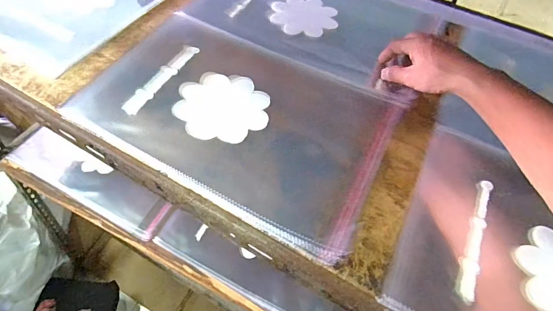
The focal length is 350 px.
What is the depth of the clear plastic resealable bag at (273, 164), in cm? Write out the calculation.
Opposite edges: (60, 107), (349, 251)
Actual span ≈ 43.8 cm
Span in pixels = √((349 - 60)² + (251 - 107)²) = 323 px
Depth = focal length · actual span / span in pixels = 350 · 43.8 / 323 = 47.5 cm
